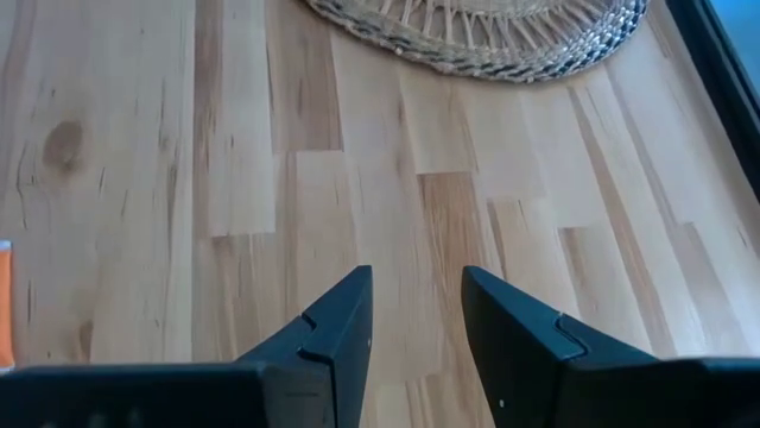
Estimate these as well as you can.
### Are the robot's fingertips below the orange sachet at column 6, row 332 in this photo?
no

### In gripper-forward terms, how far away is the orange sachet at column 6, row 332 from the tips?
4.8 centimeters

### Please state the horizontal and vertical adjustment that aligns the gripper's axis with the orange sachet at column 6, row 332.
18.4 centimeters to the left, then 5.5 centimeters down

